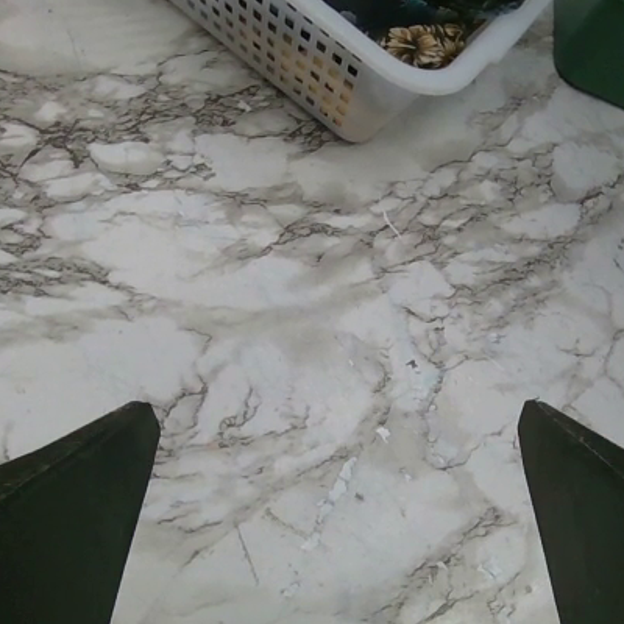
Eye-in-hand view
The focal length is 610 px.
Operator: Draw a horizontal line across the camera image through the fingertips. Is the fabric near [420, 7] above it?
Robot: Yes
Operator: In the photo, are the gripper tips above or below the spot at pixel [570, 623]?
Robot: Above
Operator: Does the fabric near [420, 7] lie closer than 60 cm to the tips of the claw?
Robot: Yes
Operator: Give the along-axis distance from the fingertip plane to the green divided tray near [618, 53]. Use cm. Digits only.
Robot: 37.8
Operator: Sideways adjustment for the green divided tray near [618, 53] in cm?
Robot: right 19.9
